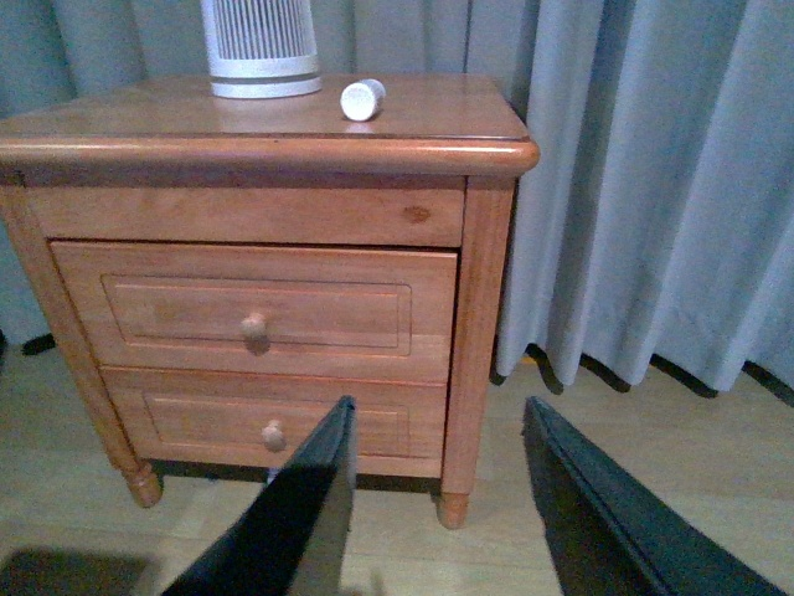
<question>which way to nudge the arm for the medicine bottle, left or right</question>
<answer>left</answer>
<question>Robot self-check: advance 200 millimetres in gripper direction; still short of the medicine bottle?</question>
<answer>yes</answer>
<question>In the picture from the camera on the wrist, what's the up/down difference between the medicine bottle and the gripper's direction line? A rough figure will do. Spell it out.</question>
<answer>up eleven millimetres</answer>
